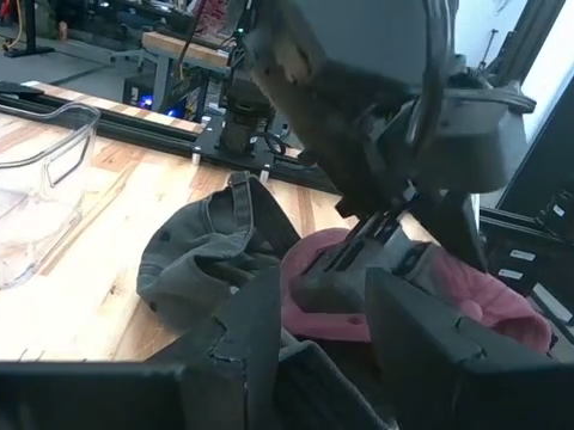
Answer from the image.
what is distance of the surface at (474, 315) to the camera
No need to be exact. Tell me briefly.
Relative to the camera, the surface at (474, 315) sits at a depth of 24 cm.

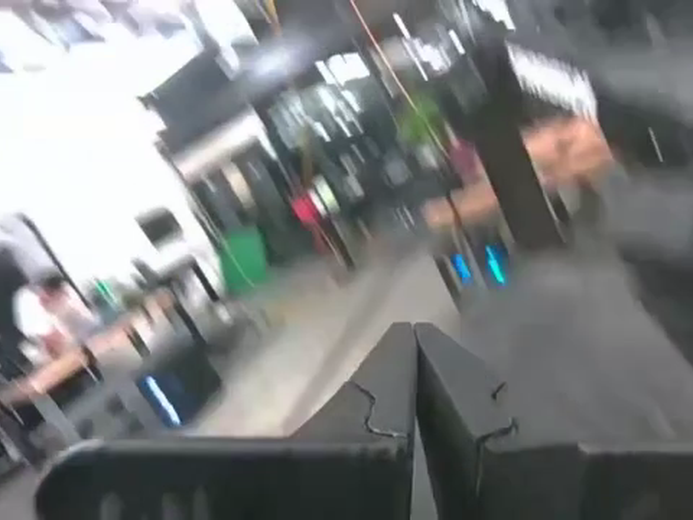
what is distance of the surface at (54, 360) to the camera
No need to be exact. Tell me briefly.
Relative to the camera, the surface at (54, 360) sits at a depth of 328 cm.

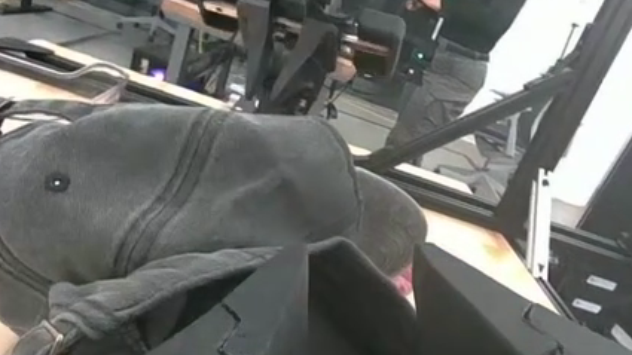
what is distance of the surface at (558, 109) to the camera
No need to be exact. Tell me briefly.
Relative to the camera, the surface at (558, 109) sits at a depth of 62 cm.

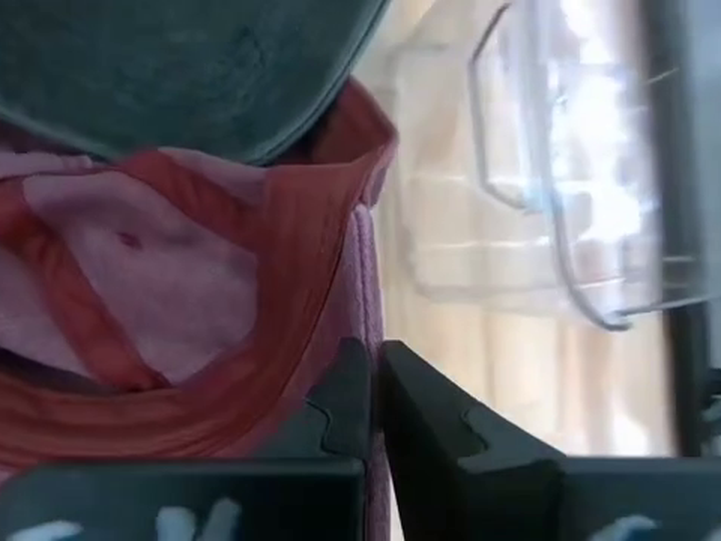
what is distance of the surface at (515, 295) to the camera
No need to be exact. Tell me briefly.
Relative to the camera, the surface at (515, 295) sits at a depth of 31 cm.

